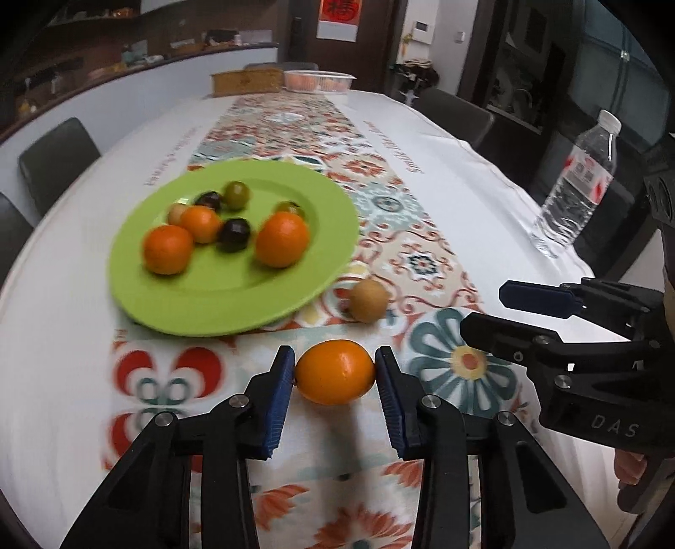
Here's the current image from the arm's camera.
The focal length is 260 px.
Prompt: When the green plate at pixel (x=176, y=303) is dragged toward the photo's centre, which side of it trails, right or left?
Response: Left.

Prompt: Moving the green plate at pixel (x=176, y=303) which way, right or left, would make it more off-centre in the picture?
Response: Left.

